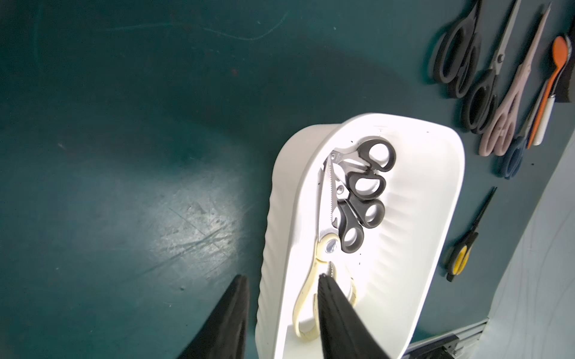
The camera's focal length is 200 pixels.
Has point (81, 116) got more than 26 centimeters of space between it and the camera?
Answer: no
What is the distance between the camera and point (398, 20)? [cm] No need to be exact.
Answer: 18 centimeters
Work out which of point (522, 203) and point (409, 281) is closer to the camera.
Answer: point (409, 281)
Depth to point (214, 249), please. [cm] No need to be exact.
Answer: 16 centimeters
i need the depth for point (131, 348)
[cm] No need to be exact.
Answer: 15 centimeters
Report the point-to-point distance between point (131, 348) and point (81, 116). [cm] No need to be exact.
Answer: 16 centimeters
